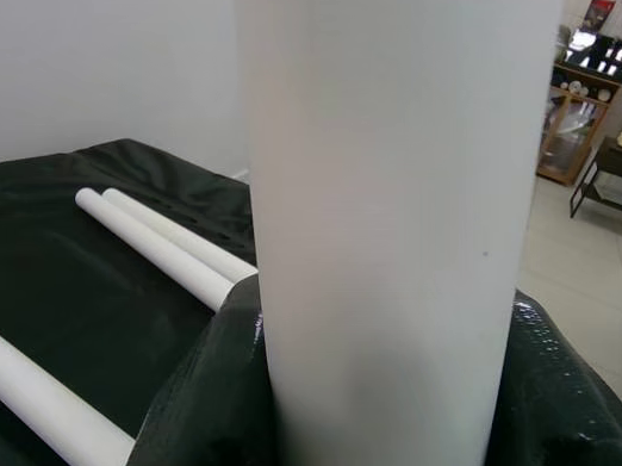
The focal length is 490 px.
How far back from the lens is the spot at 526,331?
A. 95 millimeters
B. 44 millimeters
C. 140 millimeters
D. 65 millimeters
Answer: D
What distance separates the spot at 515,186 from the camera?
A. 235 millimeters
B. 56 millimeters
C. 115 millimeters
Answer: B
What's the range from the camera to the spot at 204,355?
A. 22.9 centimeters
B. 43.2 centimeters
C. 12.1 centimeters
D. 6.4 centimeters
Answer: D
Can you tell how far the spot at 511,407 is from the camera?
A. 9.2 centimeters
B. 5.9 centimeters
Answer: B
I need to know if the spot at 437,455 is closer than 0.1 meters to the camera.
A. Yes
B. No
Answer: A
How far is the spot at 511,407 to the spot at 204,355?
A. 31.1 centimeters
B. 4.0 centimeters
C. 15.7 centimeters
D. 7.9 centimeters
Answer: B
